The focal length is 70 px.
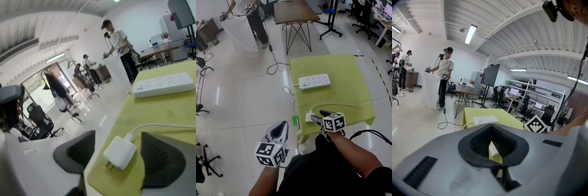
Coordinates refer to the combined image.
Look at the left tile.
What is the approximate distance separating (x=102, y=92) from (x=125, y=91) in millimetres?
1042

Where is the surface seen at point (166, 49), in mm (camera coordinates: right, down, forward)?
(846, -654, 595)

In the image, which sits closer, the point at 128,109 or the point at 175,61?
the point at 128,109

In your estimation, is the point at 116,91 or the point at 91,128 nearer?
the point at 91,128

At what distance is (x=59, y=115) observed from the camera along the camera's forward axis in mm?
3601

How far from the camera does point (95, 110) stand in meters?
2.067

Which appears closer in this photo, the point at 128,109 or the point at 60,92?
the point at 128,109

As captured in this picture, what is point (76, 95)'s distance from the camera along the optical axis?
15.604 feet

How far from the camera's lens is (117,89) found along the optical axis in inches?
91.68

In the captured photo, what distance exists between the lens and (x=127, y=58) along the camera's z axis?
1.421 meters

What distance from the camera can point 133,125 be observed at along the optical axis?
0.609 feet

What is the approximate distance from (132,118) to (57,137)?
250.1 centimetres

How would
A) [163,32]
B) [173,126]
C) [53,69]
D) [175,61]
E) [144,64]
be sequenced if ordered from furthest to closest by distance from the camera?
[53,69]
[144,64]
[175,61]
[163,32]
[173,126]

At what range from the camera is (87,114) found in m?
2.146

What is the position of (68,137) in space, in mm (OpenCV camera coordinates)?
(-753, 958, 1764)

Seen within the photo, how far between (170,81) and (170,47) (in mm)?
1016

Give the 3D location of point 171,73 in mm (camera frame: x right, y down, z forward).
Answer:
(339, -120, 230)

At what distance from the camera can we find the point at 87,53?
3843mm

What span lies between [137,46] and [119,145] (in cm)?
336.3

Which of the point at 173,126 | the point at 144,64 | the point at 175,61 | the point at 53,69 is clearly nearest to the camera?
the point at 173,126

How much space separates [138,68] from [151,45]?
1263mm

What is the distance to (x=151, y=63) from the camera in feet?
7.350

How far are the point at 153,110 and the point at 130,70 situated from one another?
1643mm
